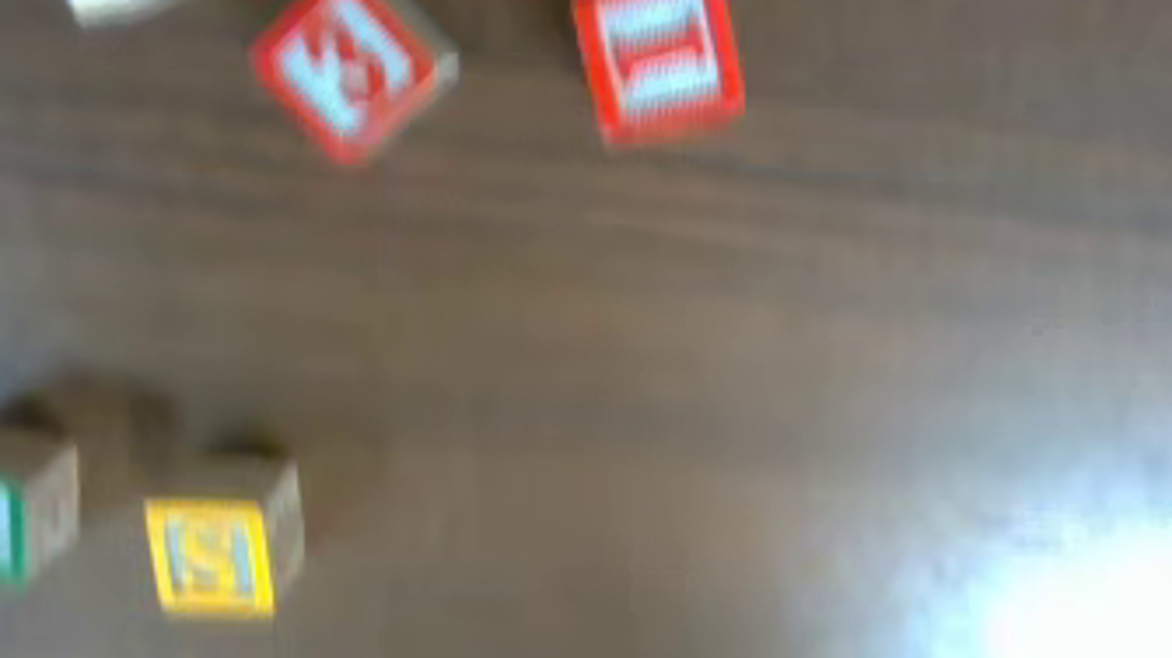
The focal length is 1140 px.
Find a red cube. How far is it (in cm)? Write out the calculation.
Pixel: (652, 15)
Endpoints: (585, 68), (732, 34)
Size in the image = sqrt((732 - 585)**2 + (68 - 34)**2) = 151 px
Physical size ~ 3.1 cm
Distance = focal length * physical size / size in the image = 1140 * 3.1 / 151 = 23.4 cm
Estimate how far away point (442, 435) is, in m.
0.30
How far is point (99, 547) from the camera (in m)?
0.33
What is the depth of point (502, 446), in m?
0.30
